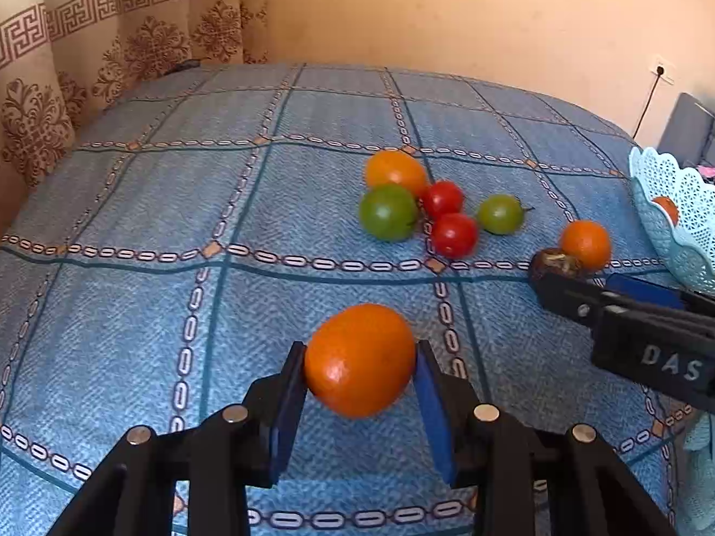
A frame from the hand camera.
If a ripple spread out evenly in all directions from the camera, which object would it pass first, the green tomato located at (386, 211) or the small orange located at (359, 357)?
The small orange

Does the small orange located at (359, 357) fall short of being as far from the camera as the green tomato located at (386, 211)?
Yes

